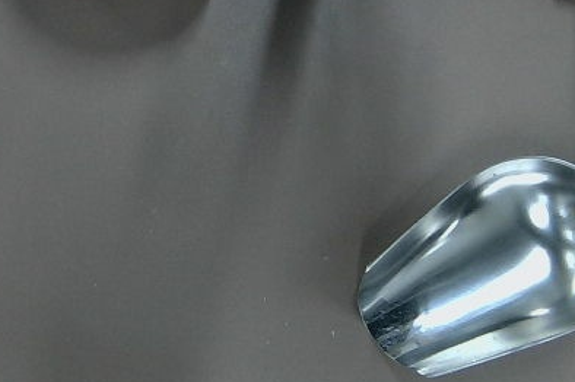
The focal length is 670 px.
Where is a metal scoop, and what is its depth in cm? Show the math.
Pixel: (517, 261)
Opposite edges: (512, 161), (568, 331)
Size in pixels = √((568 - 512)² + (331 - 161)²) = 179 px
Real size ≈ 9.6 cm
Distance = focal length × real size / size in pixels = 670 × 9.6 / 179 = 35.9 cm
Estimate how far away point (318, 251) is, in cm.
40.0
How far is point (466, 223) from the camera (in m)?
0.379
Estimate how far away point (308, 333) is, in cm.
38.9
